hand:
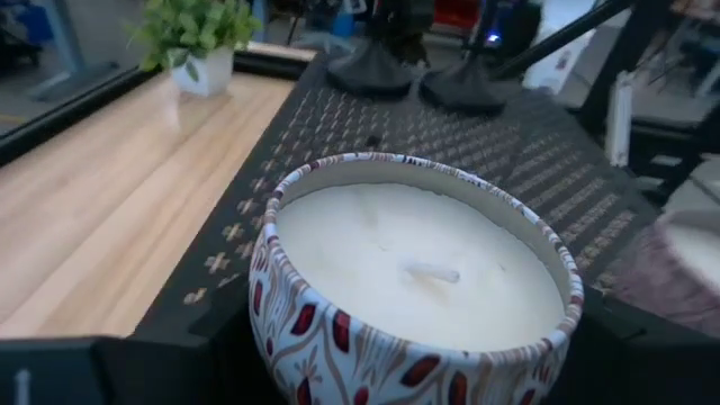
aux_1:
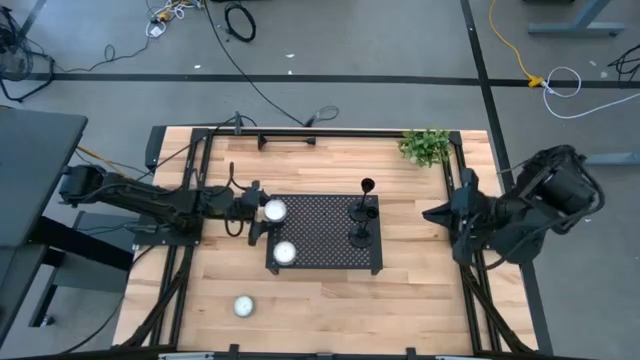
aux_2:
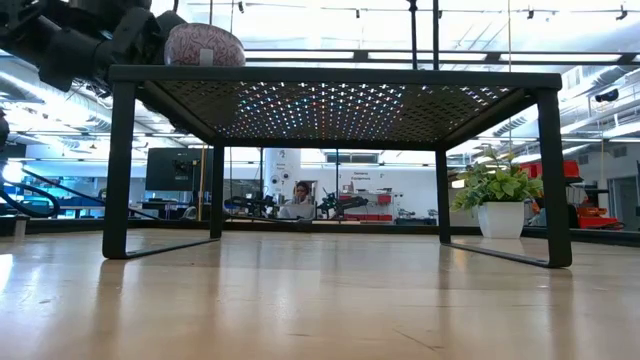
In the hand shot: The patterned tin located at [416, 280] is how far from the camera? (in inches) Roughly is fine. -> 3
